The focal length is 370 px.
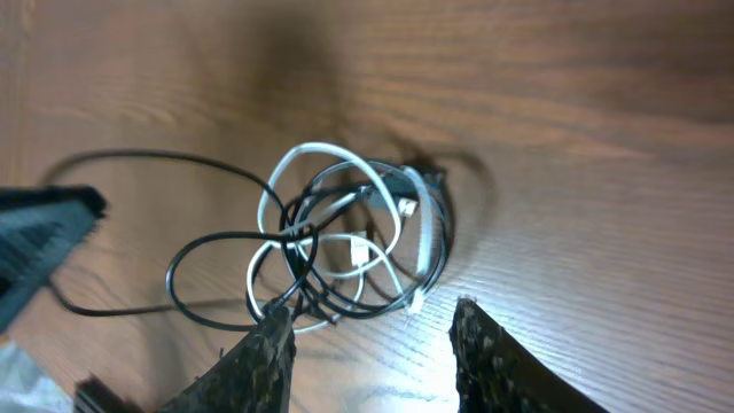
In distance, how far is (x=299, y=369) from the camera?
33.5 cm

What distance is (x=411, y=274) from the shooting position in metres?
0.279

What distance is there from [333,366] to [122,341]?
0.361m

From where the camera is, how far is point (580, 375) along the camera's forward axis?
221mm

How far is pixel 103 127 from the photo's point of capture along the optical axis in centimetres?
53.3

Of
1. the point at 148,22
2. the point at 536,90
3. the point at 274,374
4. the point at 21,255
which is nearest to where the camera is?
the point at 274,374

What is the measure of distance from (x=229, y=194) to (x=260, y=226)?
0.192 ft

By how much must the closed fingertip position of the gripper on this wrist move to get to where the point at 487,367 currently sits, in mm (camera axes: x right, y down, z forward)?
(24, -3, -23)

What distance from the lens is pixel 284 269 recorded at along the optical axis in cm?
34.5

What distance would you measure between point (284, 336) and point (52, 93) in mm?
784

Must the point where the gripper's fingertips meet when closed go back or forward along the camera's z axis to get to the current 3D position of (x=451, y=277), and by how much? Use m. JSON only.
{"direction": "forward", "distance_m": 0.168}

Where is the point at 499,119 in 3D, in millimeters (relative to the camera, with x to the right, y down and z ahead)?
(90, -56, 247)

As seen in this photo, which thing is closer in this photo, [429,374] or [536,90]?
[536,90]

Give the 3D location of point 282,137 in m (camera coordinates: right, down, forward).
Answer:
(-0.076, -0.063, 0.349)

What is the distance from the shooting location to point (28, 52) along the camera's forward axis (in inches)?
27.17

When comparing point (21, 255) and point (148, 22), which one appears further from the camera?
point (148, 22)

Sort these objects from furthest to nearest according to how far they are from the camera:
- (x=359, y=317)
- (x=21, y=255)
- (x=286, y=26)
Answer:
(x=286, y=26) > (x=359, y=317) > (x=21, y=255)

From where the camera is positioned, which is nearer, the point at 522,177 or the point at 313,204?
the point at 522,177

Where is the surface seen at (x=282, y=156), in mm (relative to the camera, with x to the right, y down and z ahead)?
(-76, -45, 348)

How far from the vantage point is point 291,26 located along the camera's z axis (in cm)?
34.5

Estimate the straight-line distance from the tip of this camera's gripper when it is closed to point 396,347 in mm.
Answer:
206

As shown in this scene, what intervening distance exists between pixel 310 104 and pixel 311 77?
0.97 inches

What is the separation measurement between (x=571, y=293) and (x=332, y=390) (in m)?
0.208

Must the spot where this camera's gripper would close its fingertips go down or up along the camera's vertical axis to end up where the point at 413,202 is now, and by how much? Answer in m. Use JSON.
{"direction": "up", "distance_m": 0.037}

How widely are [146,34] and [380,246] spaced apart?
428mm

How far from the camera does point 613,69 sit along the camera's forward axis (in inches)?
8.40

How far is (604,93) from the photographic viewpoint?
21.5 cm
